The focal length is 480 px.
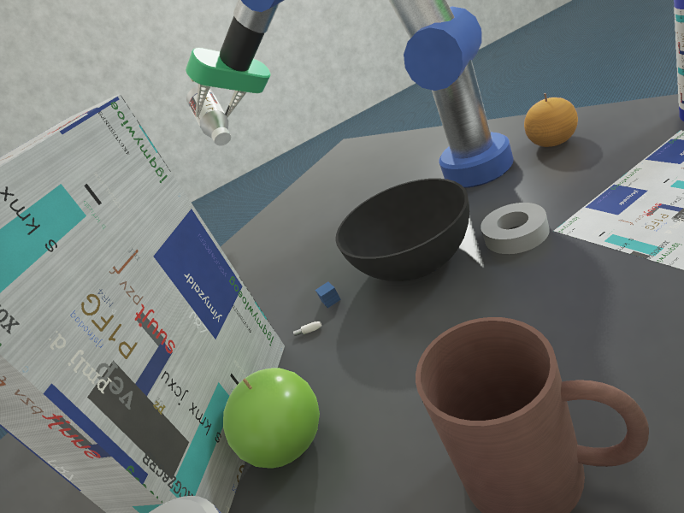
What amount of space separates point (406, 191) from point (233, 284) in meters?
0.241

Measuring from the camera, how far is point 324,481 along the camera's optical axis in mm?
365

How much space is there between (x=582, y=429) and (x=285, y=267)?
0.430 metres

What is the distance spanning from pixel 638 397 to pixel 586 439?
0.047 metres

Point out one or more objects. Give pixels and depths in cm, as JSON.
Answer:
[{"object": "mug", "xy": [525, 440], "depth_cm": 24.0}, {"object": "cube", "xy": [327, 294], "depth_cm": 53.8}, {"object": "bottle", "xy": [210, 117], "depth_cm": 81.2}, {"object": "plug", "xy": [308, 328], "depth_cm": 51.6}]

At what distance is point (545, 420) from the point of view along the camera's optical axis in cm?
23.9

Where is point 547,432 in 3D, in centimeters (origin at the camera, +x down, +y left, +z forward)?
(8.9, -10.4, 24.4)

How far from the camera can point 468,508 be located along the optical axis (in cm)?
30.7

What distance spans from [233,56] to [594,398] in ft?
2.267

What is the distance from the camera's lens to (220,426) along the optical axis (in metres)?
0.391

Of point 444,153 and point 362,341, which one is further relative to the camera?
point 444,153

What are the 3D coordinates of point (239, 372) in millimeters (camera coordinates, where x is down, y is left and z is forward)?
(104, 92, 433)

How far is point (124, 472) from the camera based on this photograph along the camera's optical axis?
303 millimetres

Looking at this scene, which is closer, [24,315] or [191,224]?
[24,315]

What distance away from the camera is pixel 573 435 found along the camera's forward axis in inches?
10.66

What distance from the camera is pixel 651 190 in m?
0.483

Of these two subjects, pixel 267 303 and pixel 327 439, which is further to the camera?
pixel 267 303

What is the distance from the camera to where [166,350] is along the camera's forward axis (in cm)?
35.6
